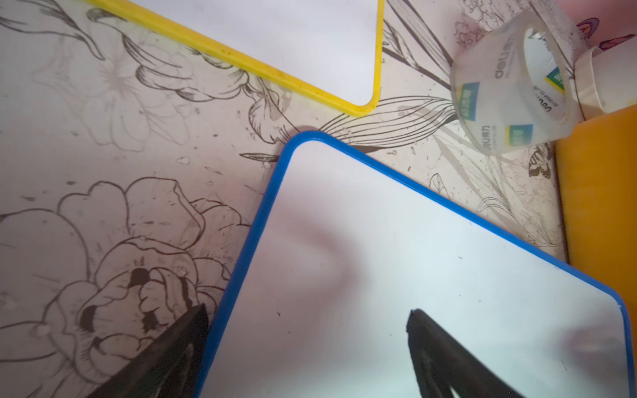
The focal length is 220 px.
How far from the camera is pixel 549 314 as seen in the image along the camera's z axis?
0.646ft

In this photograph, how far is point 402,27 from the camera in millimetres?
173

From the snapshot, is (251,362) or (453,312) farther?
(453,312)

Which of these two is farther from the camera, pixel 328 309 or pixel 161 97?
pixel 328 309

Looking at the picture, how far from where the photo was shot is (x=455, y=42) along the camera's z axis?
0.666ft

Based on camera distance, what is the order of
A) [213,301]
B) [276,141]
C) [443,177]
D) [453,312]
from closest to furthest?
[213,301], [276,141], [453,312], [443,177]

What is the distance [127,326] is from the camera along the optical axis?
8.3 cm

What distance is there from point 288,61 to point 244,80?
28 millimetres

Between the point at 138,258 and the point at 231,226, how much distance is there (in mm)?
36

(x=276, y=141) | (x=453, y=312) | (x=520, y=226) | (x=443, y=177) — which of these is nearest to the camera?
(x=276, y=141)

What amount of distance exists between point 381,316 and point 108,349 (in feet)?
0.415

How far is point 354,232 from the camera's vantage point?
13.0 cm

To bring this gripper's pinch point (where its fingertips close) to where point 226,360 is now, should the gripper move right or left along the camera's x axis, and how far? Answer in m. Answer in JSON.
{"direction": "left", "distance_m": 0.035}

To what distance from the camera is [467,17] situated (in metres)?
0.219

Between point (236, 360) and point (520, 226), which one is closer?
point (236, 360)

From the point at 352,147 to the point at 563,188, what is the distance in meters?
0.300

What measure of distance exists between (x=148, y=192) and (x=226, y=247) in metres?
0.037

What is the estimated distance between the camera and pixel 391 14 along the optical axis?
0.169 metres

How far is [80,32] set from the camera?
0.288 ft

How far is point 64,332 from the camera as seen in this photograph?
0.248 feet

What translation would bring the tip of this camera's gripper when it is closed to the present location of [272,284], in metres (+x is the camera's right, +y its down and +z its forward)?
(-0.017, -0.010, 0.012)

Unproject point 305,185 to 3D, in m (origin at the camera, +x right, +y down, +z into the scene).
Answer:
(-0.001, -0.004, 0.120)

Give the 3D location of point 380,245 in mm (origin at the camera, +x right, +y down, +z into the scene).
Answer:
(44, 29, 136)

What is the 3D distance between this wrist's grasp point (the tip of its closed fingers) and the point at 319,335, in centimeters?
2.6

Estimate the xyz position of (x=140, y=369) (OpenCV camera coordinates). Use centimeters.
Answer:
(-4.7, 4.6, 6.2)

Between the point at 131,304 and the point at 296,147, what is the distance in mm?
94

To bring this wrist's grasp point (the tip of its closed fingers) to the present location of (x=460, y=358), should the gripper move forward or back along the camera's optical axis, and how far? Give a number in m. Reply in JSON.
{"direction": "back", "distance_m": 0.029}
